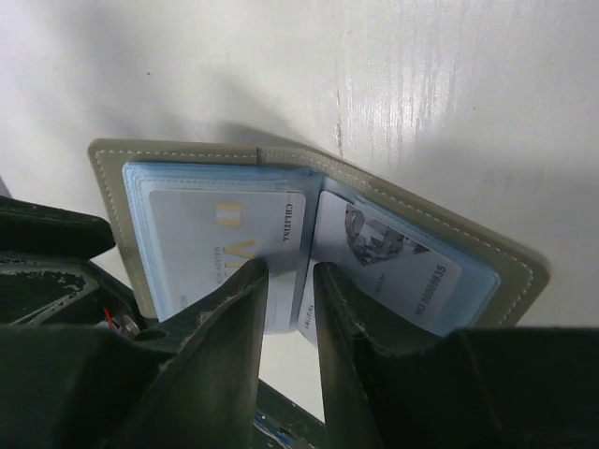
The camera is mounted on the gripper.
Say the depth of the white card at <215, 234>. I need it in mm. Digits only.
139

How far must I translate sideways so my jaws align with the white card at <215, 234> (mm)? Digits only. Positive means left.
28

